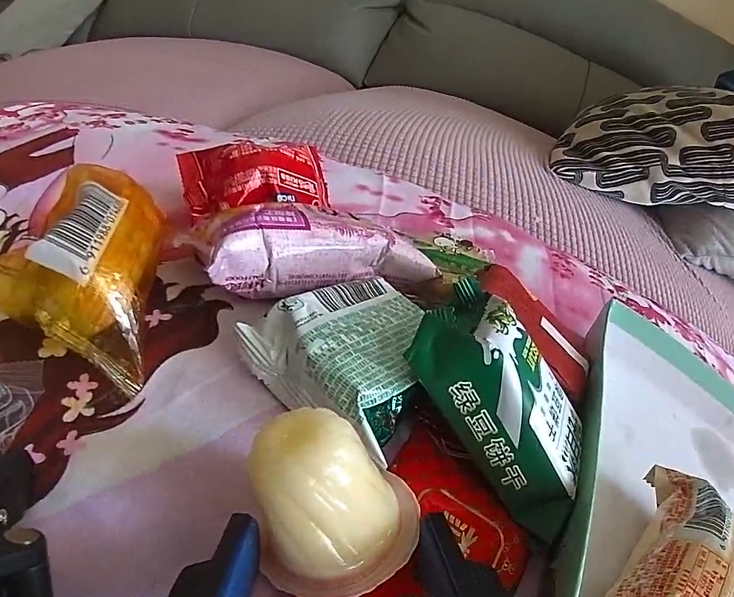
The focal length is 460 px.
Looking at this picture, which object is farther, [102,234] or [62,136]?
[62,136]

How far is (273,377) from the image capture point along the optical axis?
153 millimetres

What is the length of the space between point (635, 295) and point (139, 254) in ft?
1.09

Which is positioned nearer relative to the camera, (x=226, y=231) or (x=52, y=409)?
(x=52, y=409)

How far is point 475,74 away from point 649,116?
44.5 cm

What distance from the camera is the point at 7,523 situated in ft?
0.24

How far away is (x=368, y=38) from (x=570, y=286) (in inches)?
31.51

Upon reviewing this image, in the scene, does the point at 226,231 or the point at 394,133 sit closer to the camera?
the point at 226,231

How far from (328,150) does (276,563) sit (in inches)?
14.30

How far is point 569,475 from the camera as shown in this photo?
0.410 ft

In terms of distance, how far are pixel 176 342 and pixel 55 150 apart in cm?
22.5

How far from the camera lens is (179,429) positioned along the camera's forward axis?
134mm

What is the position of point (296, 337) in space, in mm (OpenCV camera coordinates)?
(-23, 12, 145)

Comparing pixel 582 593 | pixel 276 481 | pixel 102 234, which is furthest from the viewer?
pixel 102 234

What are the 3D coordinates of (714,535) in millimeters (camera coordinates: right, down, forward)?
(115, 66, 100)

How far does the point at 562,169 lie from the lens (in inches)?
18.20

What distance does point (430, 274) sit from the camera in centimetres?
19.7

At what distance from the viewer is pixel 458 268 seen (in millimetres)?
222

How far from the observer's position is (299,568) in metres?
0.09

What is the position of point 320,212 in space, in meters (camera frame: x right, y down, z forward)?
(-0.019, -0.037, 0.189)

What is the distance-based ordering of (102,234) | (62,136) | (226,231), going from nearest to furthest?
(102,234) → (226,231) → (62,136)

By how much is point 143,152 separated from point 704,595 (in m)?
0.38

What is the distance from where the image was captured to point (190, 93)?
512mm
